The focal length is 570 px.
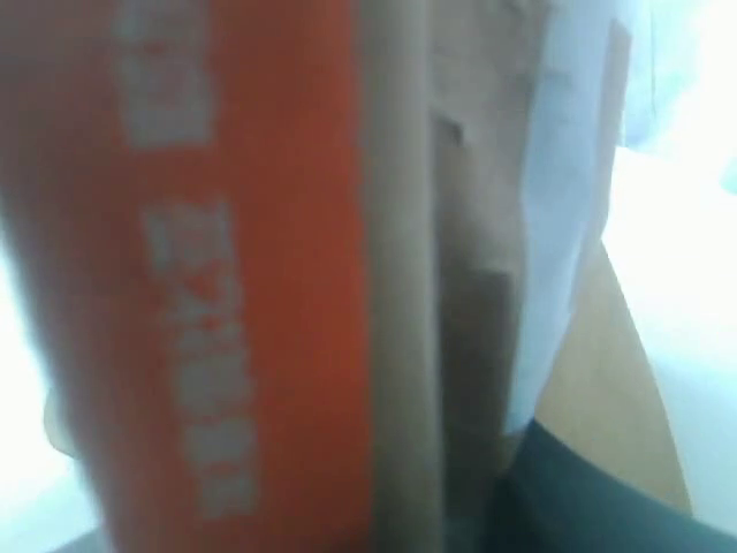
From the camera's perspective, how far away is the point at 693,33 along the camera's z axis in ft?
1.50

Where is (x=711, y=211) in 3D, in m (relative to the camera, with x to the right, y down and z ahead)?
(0.245, -0.025, 0.409)

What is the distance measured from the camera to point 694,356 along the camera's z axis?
13.65 inches

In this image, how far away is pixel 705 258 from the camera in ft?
1.27

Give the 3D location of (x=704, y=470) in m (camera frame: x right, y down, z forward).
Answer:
(0.179, 0.120, 0.305)

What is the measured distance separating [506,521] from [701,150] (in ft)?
1.76

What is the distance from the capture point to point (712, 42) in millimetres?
444

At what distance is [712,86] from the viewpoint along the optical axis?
465 millimetres

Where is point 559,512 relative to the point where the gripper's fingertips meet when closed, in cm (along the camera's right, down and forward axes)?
(1.9, -0.5, -5.9)

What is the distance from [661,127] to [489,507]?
565 mm

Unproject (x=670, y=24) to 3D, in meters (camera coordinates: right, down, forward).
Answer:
(0.253, -0.184, 0.477)

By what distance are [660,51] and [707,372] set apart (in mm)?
302

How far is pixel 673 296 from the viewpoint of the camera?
0.38m

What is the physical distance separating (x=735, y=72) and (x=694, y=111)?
2.29 inches

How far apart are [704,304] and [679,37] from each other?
239 millimetres

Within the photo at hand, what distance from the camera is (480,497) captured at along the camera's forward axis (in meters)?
0.07

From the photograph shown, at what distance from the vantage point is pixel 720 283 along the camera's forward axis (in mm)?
370

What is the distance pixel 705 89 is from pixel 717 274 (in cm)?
18.4

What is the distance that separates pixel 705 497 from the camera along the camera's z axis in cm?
29.7
